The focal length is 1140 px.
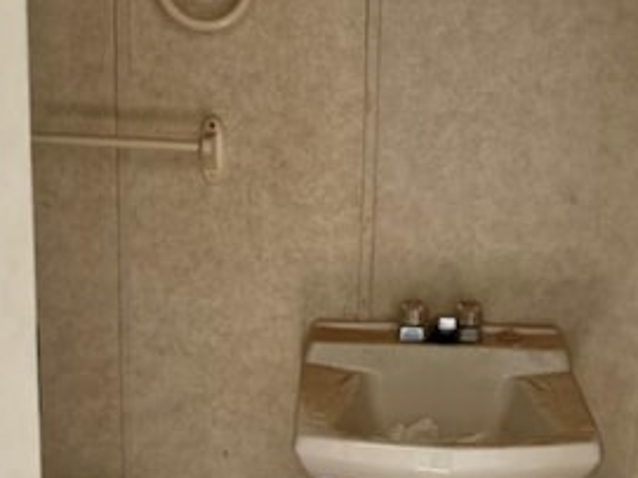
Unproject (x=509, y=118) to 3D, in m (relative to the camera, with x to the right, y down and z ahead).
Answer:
(0.36, -0.23, 2.16)

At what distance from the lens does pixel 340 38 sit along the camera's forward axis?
2.14 meters

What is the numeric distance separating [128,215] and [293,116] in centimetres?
37

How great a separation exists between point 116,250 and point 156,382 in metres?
0.28

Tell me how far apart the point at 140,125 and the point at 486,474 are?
0.92 meters

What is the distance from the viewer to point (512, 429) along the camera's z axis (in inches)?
80.6

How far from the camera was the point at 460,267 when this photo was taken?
223cm

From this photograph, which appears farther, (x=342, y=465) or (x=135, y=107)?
(x=135, y=107)

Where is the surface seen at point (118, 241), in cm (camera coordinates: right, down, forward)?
(-38, 1, 223)

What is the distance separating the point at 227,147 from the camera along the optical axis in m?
2.18

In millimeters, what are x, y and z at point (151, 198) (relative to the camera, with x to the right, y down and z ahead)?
(-312, -74, 2213)

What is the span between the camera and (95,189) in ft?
7.27

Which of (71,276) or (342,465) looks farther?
(71,276)

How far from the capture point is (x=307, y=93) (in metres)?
2.16

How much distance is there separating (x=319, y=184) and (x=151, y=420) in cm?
59

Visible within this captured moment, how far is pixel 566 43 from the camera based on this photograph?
6.98 feet

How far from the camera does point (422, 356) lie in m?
2.14

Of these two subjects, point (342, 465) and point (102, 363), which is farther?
point (102, 363)

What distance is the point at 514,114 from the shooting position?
2.16 meters

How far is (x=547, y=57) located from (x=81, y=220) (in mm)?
935

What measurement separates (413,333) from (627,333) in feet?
1.48
